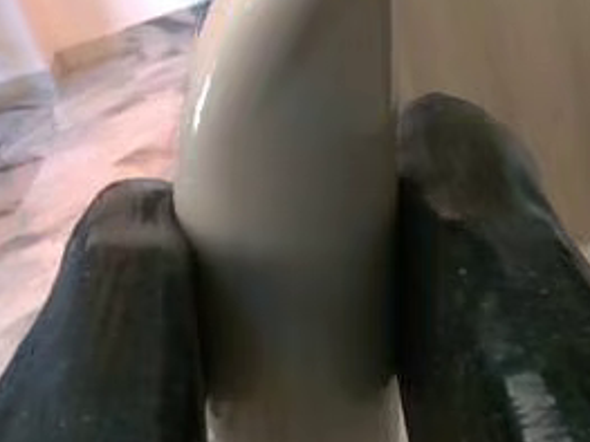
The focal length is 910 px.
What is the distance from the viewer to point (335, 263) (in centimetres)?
8.1

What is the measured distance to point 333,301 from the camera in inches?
3.29

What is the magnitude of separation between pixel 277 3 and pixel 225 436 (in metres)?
0.048

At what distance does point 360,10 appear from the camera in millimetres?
69

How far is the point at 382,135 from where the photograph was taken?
7.9cm

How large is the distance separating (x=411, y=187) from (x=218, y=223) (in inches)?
0.72

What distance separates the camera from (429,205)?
0.081 metres

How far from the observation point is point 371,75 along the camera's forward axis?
7.4 cm

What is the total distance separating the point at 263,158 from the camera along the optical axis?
7.5cm

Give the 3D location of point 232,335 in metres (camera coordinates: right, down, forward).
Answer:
(-0.006, 0.011, 0.086)

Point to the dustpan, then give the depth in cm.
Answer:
[315, 234], 7.9 cm

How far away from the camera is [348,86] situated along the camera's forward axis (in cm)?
7.3

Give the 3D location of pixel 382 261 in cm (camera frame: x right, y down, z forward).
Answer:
(0.8, 0.4, 8.4)
